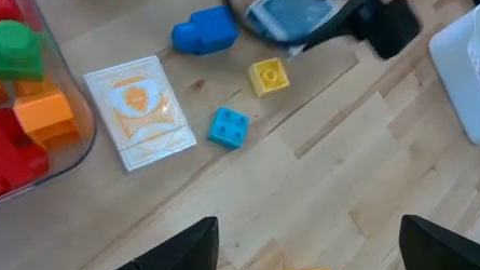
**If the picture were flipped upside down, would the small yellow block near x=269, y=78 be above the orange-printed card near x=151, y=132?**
No.

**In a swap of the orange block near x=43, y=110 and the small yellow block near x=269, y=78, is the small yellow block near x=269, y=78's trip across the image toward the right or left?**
Left.

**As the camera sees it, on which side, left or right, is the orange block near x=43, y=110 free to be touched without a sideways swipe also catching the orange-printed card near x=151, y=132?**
Left.

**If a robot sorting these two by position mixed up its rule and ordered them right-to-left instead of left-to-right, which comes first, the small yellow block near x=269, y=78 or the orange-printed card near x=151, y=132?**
The small yellow block.

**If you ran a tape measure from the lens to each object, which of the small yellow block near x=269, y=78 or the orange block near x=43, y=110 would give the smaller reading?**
The orange block.

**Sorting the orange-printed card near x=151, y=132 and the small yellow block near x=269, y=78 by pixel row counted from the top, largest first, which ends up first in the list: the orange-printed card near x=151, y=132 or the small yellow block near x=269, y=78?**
The orange-printed card.

